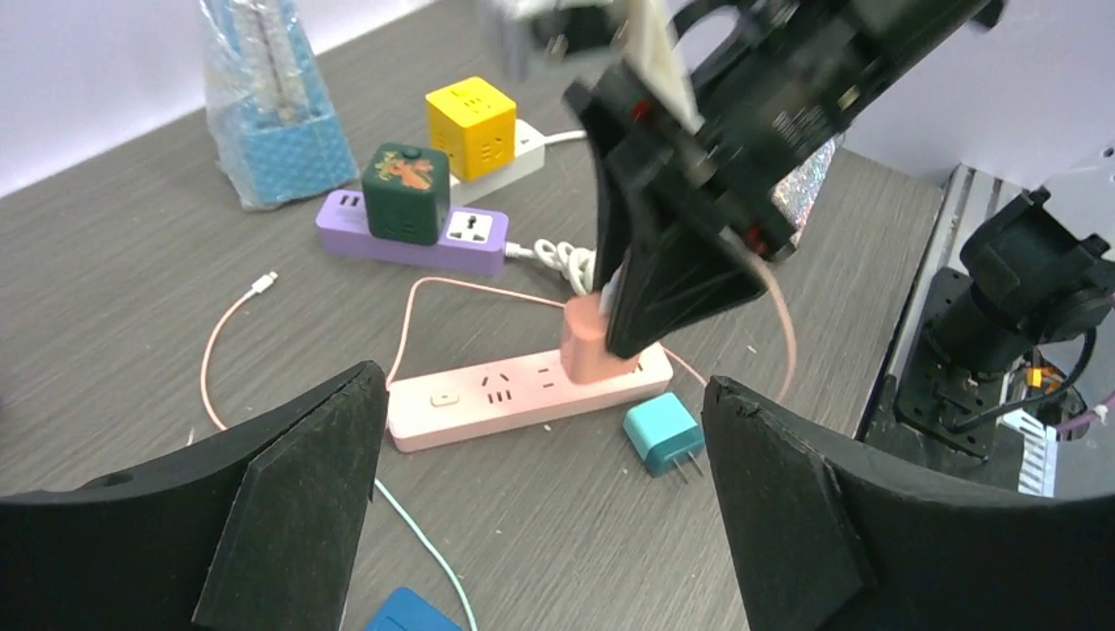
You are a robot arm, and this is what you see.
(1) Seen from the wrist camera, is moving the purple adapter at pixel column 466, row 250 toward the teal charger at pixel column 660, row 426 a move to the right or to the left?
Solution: right
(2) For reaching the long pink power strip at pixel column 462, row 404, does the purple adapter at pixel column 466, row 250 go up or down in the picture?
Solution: down
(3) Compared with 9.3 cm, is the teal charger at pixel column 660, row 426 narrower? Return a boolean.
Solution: true
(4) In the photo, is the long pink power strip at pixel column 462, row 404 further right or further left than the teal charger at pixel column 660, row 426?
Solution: left
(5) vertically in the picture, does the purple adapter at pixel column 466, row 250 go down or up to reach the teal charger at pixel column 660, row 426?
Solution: down
